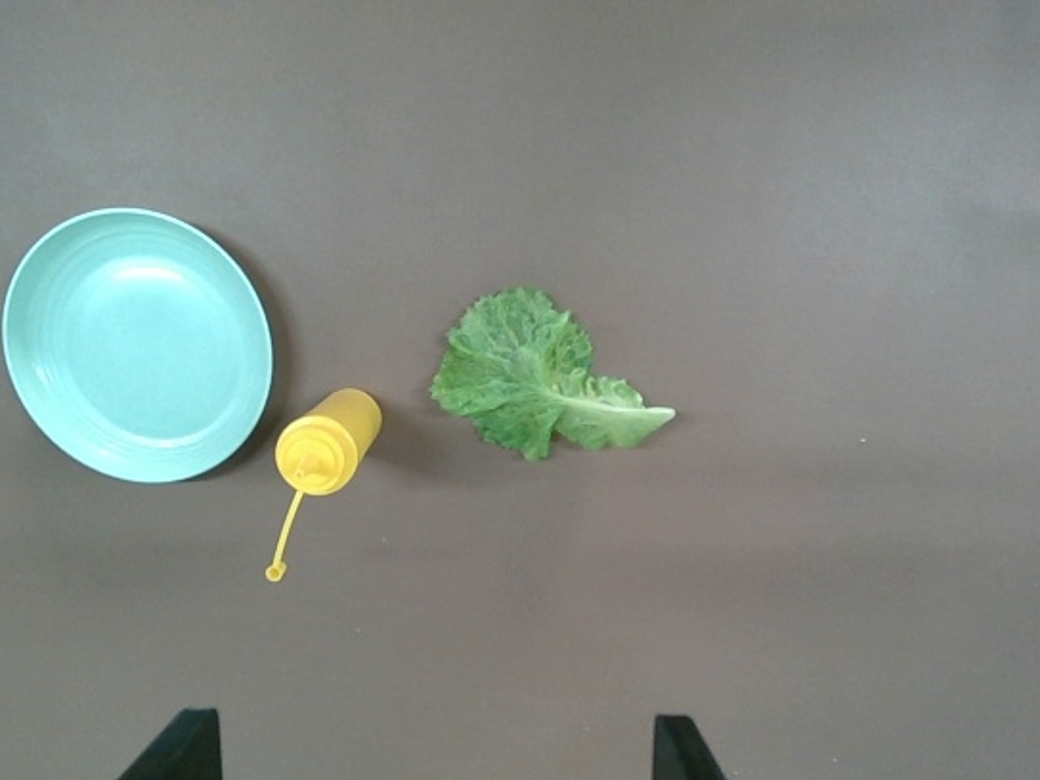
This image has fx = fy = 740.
distance from the yellow squeeze bottle at (x=324, y=444) to the plate at (x=136, y=333)? No need to be exact. Spell it out. -> twenty-three centimetres
need width of the plate
No need to be exact. Spell it out. -> twenty centimetres
What's the range from the camera to the yellow squeeze bottle? No need to be exact. Spell it out. -> forty-two centimetres
Report the depth value at the plate. No need to be exact. Spell it out. -> fifty-five centimetres
